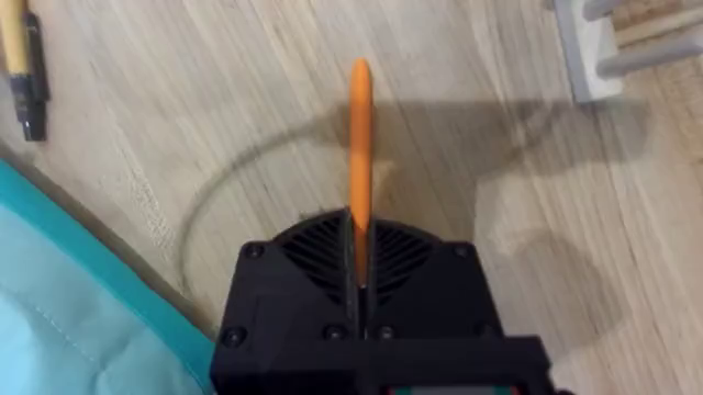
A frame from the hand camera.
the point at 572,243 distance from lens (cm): 20.5
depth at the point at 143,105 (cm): 20.9
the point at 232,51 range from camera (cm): 20.1
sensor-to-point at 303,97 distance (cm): 20.2
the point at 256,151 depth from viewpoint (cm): 20.9
